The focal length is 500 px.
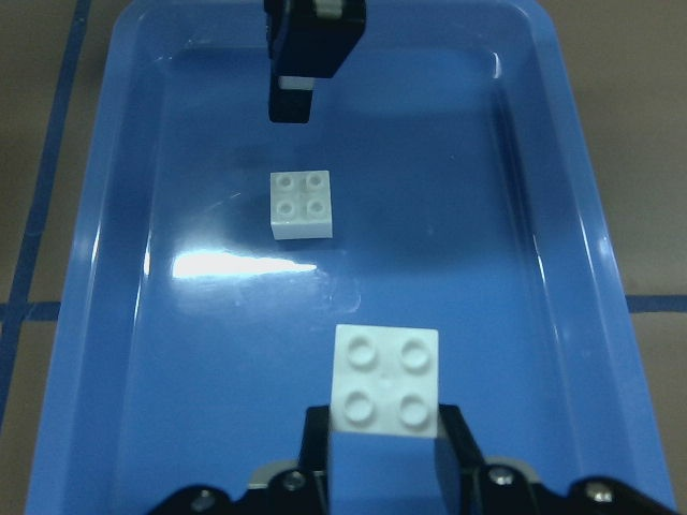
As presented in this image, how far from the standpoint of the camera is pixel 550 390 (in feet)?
0.814

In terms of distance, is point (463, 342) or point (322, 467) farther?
point (463, 342)

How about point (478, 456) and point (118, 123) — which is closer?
point (478, 456)

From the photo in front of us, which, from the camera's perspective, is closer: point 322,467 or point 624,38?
point 322,467

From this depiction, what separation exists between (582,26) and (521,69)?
0.076 metres

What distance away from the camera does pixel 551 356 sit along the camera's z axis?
0.835ft

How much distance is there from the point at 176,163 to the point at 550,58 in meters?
0.228

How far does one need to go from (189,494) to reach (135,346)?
16.3cm

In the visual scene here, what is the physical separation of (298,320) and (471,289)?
0.093m

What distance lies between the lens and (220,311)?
259 mm

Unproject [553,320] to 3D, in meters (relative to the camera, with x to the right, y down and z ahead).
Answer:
(0.109, 0.033, 0.261)

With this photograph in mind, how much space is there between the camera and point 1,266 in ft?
0.878

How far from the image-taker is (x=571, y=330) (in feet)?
0.829

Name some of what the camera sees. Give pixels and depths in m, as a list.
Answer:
- held block [386,380]: 0.147 m
- resting block [302,204]: 0.260 m

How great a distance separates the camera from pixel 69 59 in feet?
1.052

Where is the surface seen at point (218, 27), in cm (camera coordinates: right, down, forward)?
(-8.1, -14.6, 31.6)

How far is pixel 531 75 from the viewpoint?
0.299 m

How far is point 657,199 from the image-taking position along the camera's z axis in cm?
29.2
